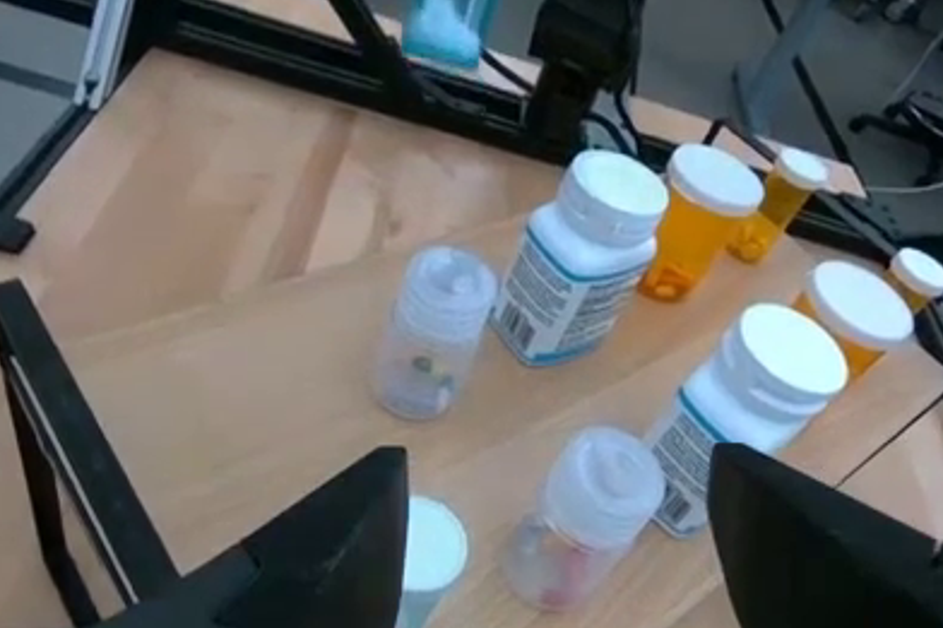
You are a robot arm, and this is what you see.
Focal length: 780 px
Centering the tool tip on the white cap @ (710, 176) calls for a sideways translation of 0.09 metres right.
The left/right displacement of the small white-capped bottle @ (426, 350) relative to the tool tip is 0.03 metres left.
Projected onto the approach axis, the distance from the fingertips to the small white-capped bottle @ (426, 350) comes to 0.15 metres.
